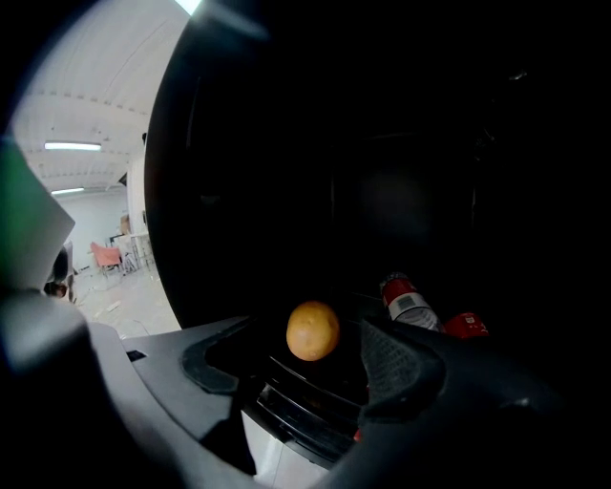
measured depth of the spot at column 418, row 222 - 236 mm
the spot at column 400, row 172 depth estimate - 235 mm
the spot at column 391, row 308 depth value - 190 mm
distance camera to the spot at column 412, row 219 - 241 mm
